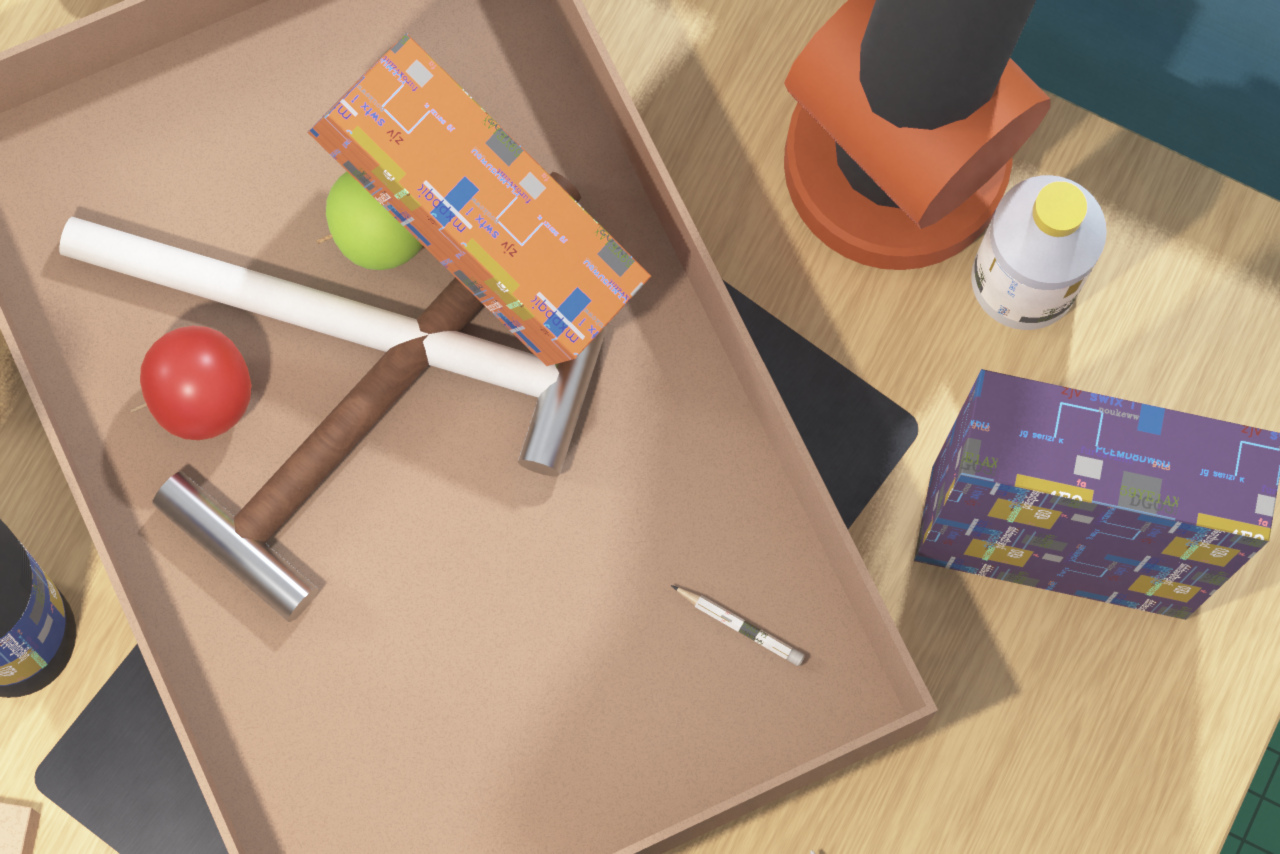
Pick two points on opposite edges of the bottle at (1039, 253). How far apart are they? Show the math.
True span ≈ 6.5 cm
Edges: (988, 228), (1087, 277)
Span in the image = sqrt((1087 - 988)^2 + (277 - 228)^2) = 110 px
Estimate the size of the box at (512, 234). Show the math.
True span ≈ 20.2 cm
Edges: (356, 81), (605, 325)
Span in the image = sqrt((605 - 356)^2 + (325 - 81)^2) = 349 px
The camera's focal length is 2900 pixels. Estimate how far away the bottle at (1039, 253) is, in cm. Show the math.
Distance from the camera = focal length * true span / span in the image = 2900 * 6.5 / 110 = 171.4 cm
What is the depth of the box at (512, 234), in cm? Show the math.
Distance from the camera = focal length * true span / span in the image = 2900 * 20.2 / 349 = 167.9 cm
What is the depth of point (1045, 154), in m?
1.838
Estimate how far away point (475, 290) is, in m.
1.740
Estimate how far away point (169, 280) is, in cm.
177.7
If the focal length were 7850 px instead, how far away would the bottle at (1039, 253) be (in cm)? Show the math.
Distance from the camera = focal length * true span / span in the image = 7850 * 6.5 / 110 = 463.9 cm
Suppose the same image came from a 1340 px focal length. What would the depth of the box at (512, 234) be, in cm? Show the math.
Distance from the camera = focal length * true span / span in the image = 1340 * 20.2 / 349 = 77.6 cm
